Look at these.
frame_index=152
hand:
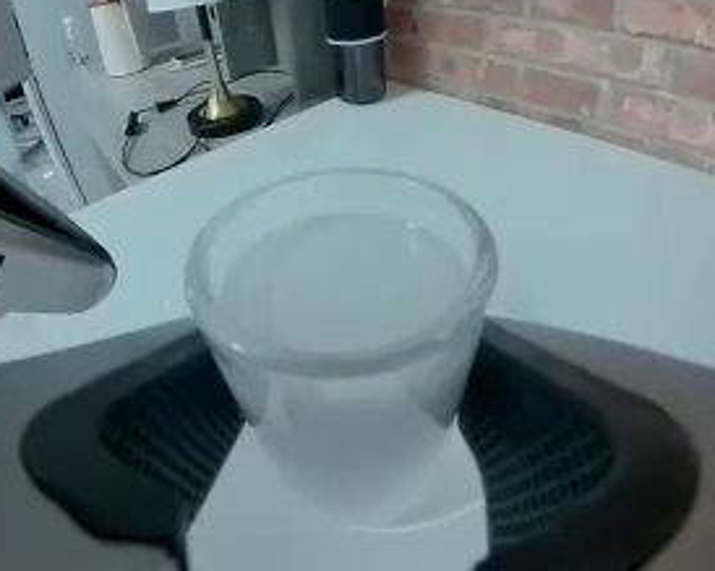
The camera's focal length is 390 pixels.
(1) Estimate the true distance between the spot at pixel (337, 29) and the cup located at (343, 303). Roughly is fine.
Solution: 21in
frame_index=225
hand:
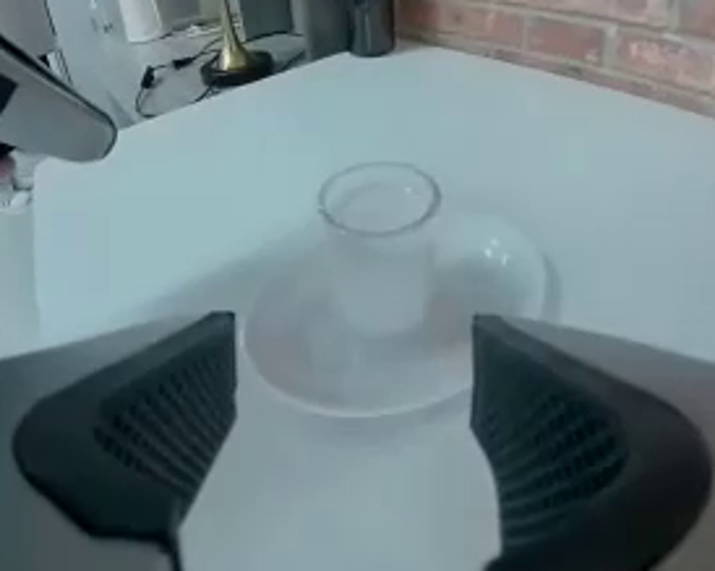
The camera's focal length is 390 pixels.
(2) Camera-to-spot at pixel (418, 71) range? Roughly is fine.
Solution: 19in
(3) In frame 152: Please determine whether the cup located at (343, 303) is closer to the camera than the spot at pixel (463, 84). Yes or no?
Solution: Yes
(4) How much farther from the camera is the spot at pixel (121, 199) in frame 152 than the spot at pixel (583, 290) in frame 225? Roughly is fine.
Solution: 8in
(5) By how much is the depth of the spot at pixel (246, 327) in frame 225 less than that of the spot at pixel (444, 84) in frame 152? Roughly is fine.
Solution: 13in
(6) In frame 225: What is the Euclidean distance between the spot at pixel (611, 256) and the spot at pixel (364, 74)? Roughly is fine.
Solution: 16in
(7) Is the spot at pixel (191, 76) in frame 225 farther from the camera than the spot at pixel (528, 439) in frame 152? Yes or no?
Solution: Yes
